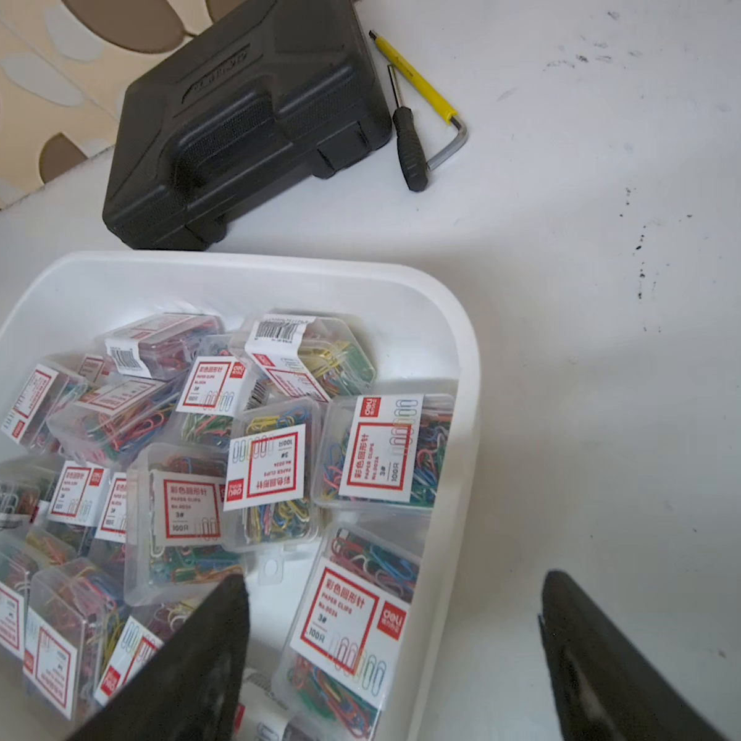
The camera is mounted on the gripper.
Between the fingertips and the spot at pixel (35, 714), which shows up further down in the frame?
The spot at pixel (35, 714) is further down in the frame.
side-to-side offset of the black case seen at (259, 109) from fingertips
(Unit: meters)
Just about 0.099 m to the left.
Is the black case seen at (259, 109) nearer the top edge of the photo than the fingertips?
Yes.
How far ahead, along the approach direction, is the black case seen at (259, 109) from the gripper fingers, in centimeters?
Estimated 28.5 cm.
